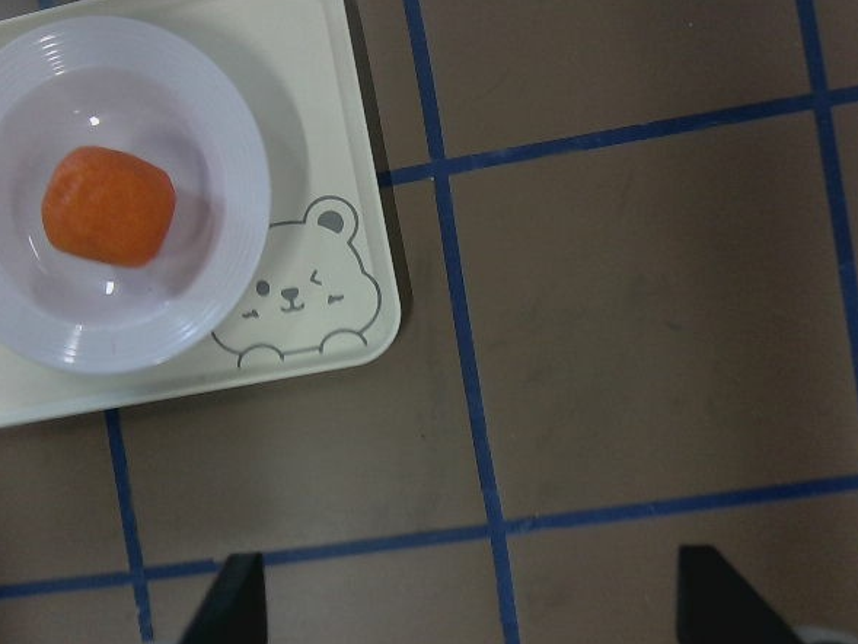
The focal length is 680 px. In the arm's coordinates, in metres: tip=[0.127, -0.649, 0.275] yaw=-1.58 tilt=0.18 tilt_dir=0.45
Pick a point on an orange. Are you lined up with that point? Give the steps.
Orange: at (108, 204)
Where the gripper would land: (472, 429)
Offset right in the image ≈ -0.211 m
Offset up in the image ≈ 0.143 m
Image right, in the arm's axes = (cos(yaw), sin(yaw)) = (cos(-1.58), sin(-1.58)) = (-0.009, -1.000)
Image up, in the arm's axes = (-sin(yaw), cos(yaw)) = (1.000, -0.009)
Move = offset right × image right + offset up × image up = -0.211 × (-0.009, -1.000) + 0.143 × (1.000, -0.009) = (0.145, 0.210) m
Target = tip + move = (0.127, -0.649) + (0.145, 0.210) = (0.272, -0.439) m
Length of the move = √(0.145² + 0.210²) = 0.255 m
Lined up (within 0.02 m)? 0.255 ≥ 0.02, so no
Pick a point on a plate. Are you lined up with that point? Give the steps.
Plate: at (117, 83)
Where the gripper would land: (472, 429)
Offset right in the image ≈ -0.223 m
Offset up in the image ≈ 0.230 m
Image right, in the arm's axes = (cos(yaw), sin(yaw)) = (cos(-1.58), sin(-1.58)) = (-0.009, -1.000)
Image up, in the arm's axes = (-sin(yaw), cos(yaw)) = (1.000, -0.009)
Move = offset right × image right + offset up × image up = -0.223 × (-0.009, -1.000) + 0.230 × (1.000, -0.009) = (0.232, 0.221) m
Target = tip + move = (0.127, -0.649) + (0.232, 0.221) = (0.359, -0.428) m
Length of the move = √(0.232² + 0.221²) = 0.320 m
Lined up (within 0.02 m)? 0.320 ≥ 0.02, so no
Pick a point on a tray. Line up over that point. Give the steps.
Tray: at (273, 28)
Where the gripper would land: (472, 429)
Offset right in the image ≈ -0.119 m
Offset up in the image ≈ 0.262 m
Image right, in the arm's axes = (cos(yaw), sin(yaw)) = (cos(-1.58), sin(-1.58)) = (-0.009, -1.000)
Image up, in the arm's axes = (-sin(yaw), cos(yaw)) = (1.000, -0.009)
Move = offset right × image right + offset up × image up = -0.119 × (-0.009, -1.000) + 0.262 × (1.000, -0.009) = (0.263, 0.117) m
Target = tip + move = (0.127, -0.649) + (0.263, 0.117) = (0.390, -0.532) m
Length of the move = √(0.263² + 0.117²) = 0.288 m
Lined up already (within 0.02 m)? 0.288 ≥ 0.02, so no
